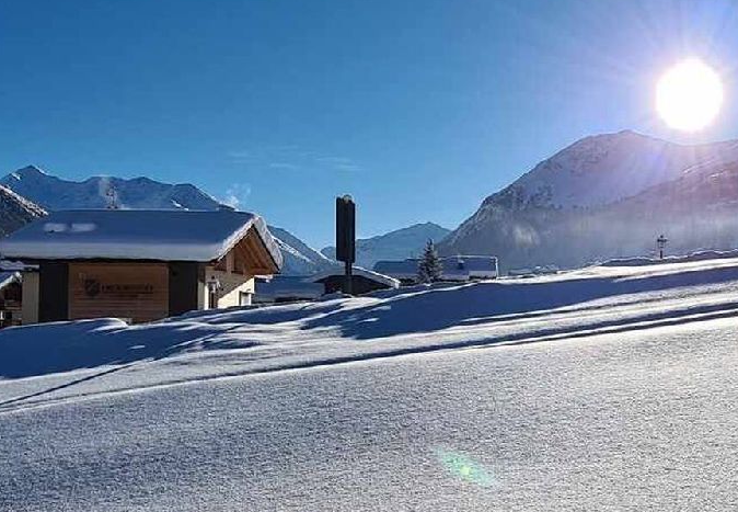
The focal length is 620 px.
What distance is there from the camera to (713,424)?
273cm

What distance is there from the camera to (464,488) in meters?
2.64

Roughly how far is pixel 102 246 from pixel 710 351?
16.9 metres

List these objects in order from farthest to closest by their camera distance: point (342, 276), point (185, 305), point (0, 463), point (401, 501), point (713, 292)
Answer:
point (342, 276) > point (185, 305) > point (713, 292) > point (0, 463) > point (401, 501)

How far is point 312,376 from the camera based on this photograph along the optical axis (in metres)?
4.72

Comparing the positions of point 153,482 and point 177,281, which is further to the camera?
point 177,281

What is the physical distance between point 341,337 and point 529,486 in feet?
15.9

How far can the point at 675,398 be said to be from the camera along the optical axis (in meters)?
3.15

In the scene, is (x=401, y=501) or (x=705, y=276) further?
(x=705, y=276)

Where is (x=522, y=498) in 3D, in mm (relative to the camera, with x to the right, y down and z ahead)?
(639, 1008, 2439)

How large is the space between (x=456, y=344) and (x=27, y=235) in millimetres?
16050

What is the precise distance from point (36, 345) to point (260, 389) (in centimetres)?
534

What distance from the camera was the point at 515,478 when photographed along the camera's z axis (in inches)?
104

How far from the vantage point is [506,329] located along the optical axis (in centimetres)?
612

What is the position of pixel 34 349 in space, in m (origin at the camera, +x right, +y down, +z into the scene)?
(-3.94, 1.20, 8.65)

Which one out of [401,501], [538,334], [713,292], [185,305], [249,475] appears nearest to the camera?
[401,501]

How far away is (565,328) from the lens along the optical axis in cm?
571

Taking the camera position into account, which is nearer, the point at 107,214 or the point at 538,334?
the point at 538,334

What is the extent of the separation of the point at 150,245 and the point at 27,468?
14706 mm

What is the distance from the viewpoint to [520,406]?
3.46 meters

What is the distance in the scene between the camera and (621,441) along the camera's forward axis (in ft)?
9.15

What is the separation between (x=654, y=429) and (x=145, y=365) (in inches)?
202

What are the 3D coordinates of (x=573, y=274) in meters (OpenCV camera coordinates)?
(3.42, 0.32, 9.89)
